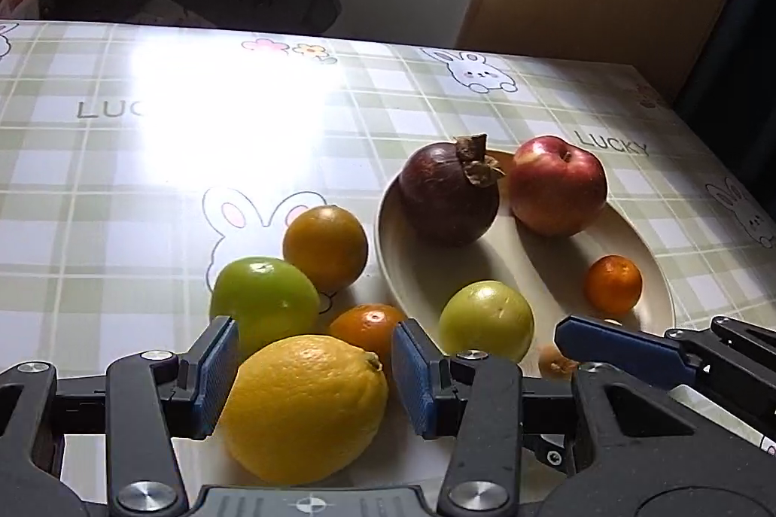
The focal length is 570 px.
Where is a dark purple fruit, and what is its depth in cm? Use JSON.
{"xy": [448, 198], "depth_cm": 29.5}
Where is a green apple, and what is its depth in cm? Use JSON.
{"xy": [264, 303], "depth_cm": 23.2}
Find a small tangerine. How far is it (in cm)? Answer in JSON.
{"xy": [614, 284], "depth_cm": 29.4}
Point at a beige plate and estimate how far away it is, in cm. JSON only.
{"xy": [655, 284], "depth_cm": 30.5}
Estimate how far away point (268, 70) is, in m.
0.44
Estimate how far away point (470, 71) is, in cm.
51.1
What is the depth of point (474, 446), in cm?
7.2
